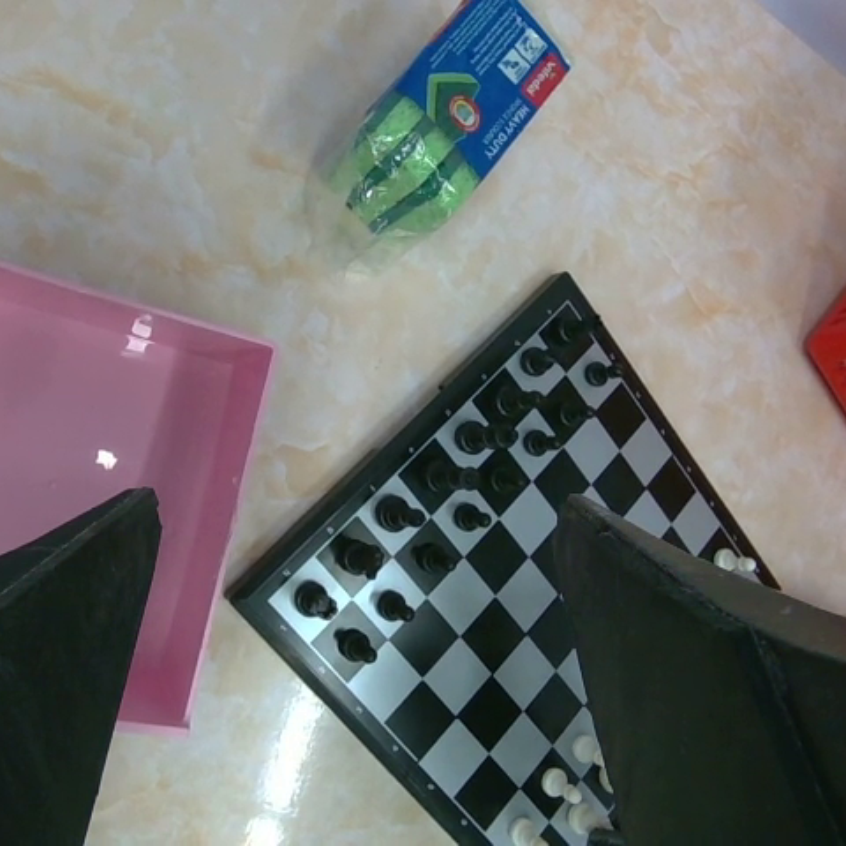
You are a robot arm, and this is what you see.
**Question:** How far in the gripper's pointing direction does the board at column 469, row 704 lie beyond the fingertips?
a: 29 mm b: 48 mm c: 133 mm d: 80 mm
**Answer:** b

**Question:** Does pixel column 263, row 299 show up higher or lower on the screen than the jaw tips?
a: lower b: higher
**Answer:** b

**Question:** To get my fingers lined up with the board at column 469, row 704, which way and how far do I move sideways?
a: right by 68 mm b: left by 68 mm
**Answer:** a

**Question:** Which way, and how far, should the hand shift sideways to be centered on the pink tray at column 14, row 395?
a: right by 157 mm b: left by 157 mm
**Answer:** b

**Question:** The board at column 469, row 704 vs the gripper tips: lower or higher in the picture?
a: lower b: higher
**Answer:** a

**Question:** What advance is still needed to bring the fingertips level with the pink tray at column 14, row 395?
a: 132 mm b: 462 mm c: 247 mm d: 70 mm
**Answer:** a

